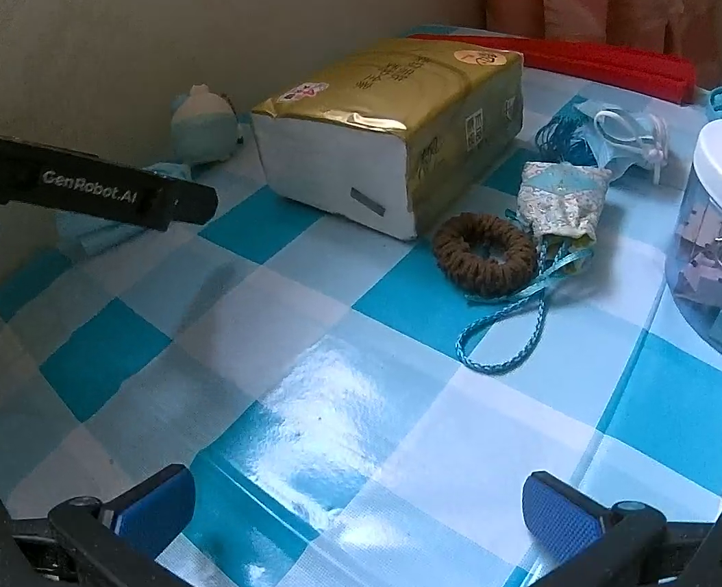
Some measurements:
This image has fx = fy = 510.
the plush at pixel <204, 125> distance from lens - 12.1 inches
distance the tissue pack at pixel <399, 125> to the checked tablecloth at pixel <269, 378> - 4.6 inches
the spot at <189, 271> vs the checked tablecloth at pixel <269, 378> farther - the spot at <189, 271>
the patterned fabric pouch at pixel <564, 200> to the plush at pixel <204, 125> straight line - 8.7 inches
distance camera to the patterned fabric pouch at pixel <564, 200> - 8.6 inches
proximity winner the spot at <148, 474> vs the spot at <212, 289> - the spot at <148, 474>
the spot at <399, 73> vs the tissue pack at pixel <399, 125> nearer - the tissue pack at pixel <399, 125>
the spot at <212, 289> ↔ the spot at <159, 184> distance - 2.7 inches
